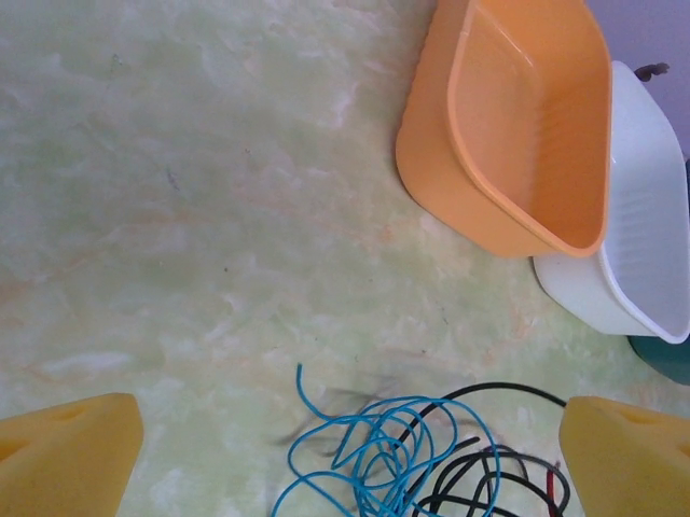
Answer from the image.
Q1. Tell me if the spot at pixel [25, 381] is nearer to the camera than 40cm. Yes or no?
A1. yes

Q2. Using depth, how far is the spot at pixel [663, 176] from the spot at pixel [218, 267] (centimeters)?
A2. 47.3cm

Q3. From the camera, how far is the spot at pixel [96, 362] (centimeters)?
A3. 17.2cm

